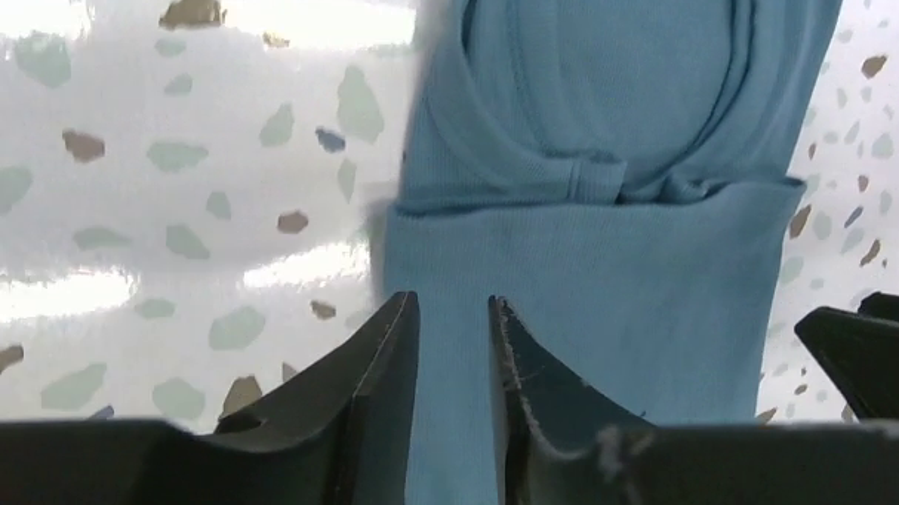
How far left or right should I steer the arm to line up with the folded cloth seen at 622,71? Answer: Right 2.7 inches.
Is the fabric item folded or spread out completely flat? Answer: Folded
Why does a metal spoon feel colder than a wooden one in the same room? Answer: Metal conducts heat away from your hand faster than wood does.
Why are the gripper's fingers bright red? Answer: The gripper's fingers aren't red; they are black.
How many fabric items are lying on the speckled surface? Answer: One
